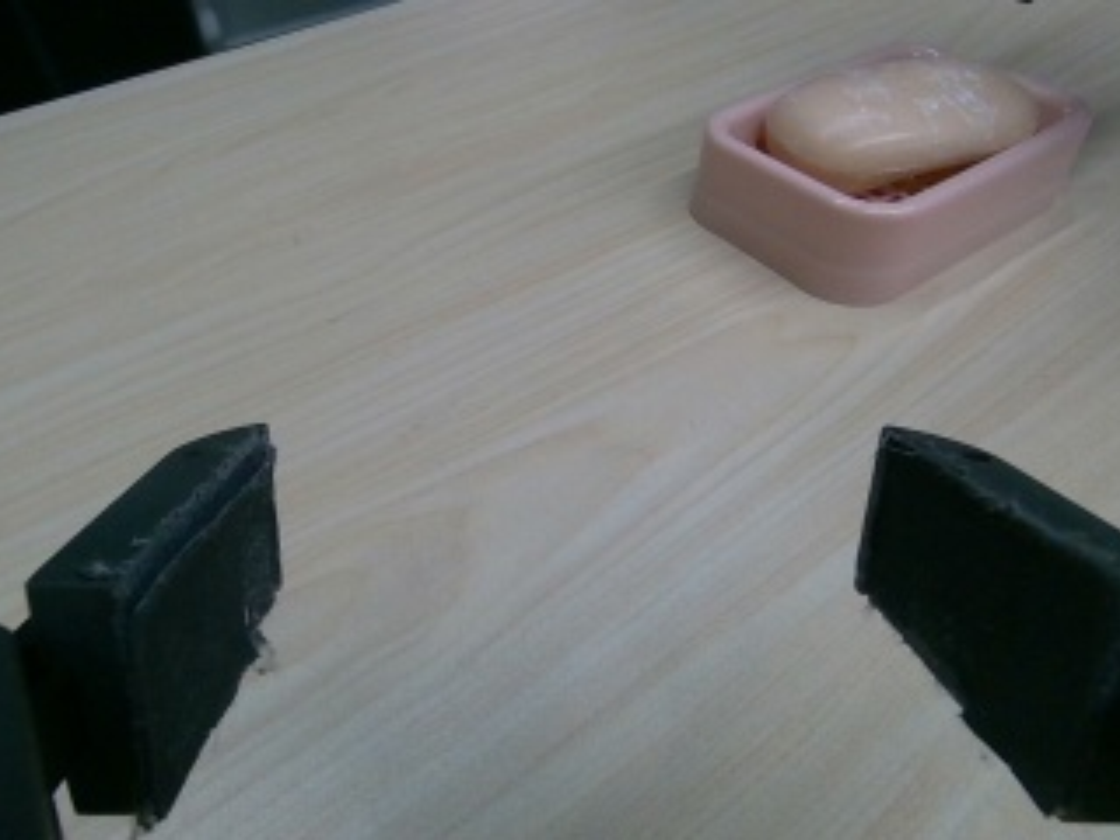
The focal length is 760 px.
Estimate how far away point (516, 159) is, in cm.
32.0
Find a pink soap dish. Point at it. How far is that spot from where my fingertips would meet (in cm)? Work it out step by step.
Where the fingertips would meet: pixel (569, 470), depth ≈ 11.4 cm
Pink soap dish: pixel (855, 250), depth ≈ 23.5 cm
Forward = object depth − fingertip depth = 23.5 − 11.4 = 12.1 cm
Right of the fingertips ≈ 9.9 cm
Down from the fingertips ≈ -6.0 cm
Total distance = √(forward² + right² + down²) = √(12.1² + 9.9² + (-6.0)²) = 16.7 cm
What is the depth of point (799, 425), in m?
0.21
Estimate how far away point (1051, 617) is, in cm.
7.0
